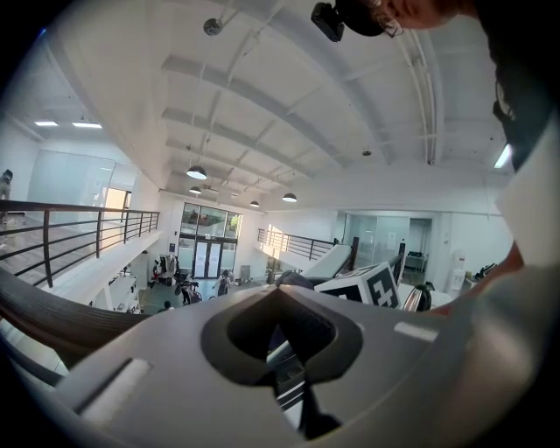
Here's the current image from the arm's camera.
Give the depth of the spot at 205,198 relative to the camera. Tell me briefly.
Measured from the camera, the spot at 205,198 is 6422 mm away.
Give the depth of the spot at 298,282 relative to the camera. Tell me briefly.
Measured from the camera, the spot at 298,282 is 248 mm away.
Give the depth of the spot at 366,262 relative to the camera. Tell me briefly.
Measured from the camera, the spot at 366,262 is 4731 mm away.
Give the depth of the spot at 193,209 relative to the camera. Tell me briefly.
Measured from the camera, the spot at 193,209 is 6399 mm away.
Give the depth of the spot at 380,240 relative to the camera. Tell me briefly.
Measured from the camera, the spot at 380,240 is 4465 mm away.
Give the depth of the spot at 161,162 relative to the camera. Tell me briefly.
Measured from the camera, the spot at 161,162 is 3712 mm away.
